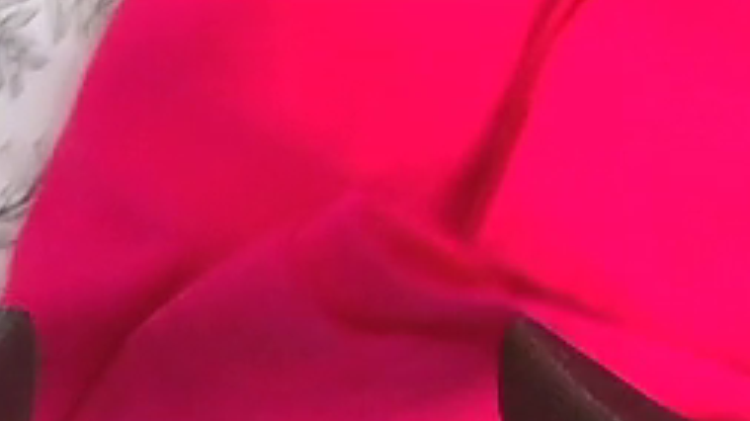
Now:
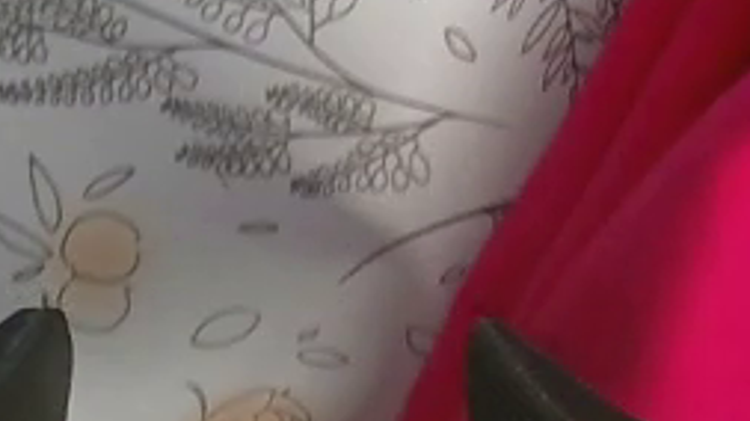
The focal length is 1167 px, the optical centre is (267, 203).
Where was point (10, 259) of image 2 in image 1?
out of view
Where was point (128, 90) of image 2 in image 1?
out of view
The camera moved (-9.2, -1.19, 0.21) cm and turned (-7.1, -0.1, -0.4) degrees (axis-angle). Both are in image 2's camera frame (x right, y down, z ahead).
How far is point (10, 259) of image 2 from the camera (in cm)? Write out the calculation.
In image 1: out of view, so can't triangulate
Depth ≈ 15.1 cm
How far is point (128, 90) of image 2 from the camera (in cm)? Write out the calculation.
In image 1: out of view, so can't triangulate
Depth ≈ 14.6 cm
